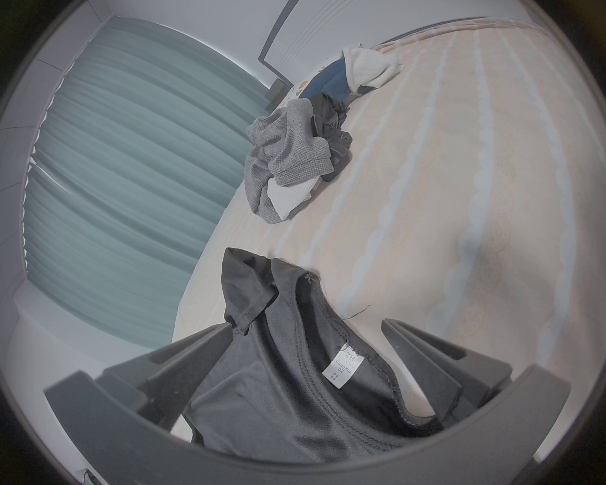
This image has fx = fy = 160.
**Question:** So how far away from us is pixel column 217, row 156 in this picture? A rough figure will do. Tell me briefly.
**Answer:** Looks like 1165 millimeters.

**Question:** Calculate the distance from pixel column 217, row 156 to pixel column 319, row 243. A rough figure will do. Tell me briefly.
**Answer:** Roughly 1401 millimeters in a straight line.

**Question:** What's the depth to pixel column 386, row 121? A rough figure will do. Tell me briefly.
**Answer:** Pixel column 386, row 121 sits about 200 millimeters away.

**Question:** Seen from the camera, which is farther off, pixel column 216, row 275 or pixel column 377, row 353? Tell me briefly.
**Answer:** Looks like pixel column 216, row 275.

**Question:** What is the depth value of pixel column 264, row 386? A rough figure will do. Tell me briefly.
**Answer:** Maybe 146 millimeters.

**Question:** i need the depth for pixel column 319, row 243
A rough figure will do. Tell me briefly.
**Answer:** Roughly 194 millimeters.

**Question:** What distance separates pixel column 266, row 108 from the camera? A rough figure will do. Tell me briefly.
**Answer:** Around 1206 millimeters.

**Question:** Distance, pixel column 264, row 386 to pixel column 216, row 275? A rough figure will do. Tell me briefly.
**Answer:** Approximately 413 millimeters.

